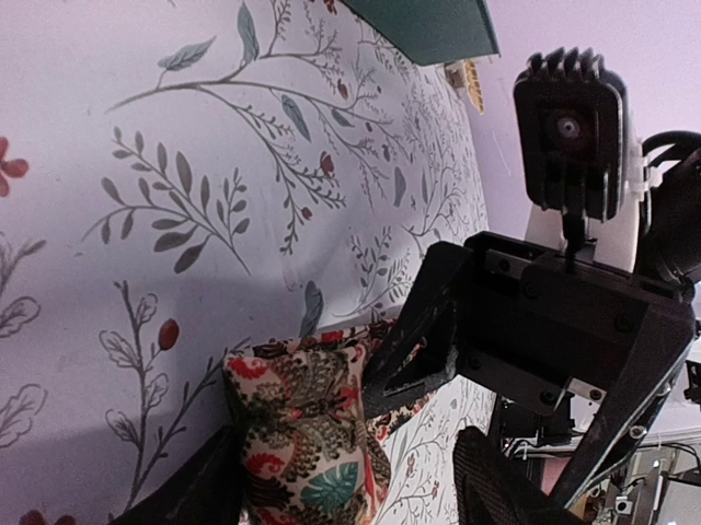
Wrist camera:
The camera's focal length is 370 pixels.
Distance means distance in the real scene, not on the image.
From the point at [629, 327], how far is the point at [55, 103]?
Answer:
182 mm
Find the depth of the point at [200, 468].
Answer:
69 mm
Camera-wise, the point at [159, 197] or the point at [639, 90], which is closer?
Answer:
the point at [159, 197]
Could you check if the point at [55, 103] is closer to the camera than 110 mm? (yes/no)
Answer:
yes
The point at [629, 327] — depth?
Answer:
107 mm
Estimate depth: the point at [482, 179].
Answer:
681 mm
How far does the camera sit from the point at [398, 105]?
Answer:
261 mm
